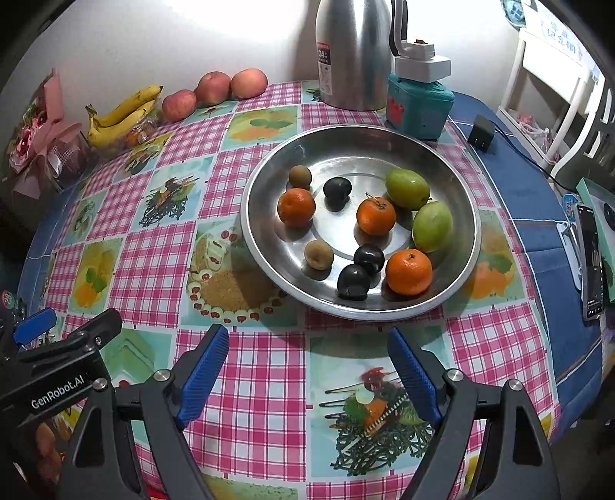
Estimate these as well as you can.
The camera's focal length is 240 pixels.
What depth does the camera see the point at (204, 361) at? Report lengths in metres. Roughly 0.082 metres from the viewpoint.
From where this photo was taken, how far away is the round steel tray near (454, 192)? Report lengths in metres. About 0.210 metres.
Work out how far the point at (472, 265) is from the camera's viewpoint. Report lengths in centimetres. Depth: 16.4 centimetres.
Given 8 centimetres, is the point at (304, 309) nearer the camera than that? no
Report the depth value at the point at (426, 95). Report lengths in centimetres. Roughly 20.8 centimetres.
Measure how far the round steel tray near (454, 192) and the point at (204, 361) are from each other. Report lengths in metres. approx 0.265 metres
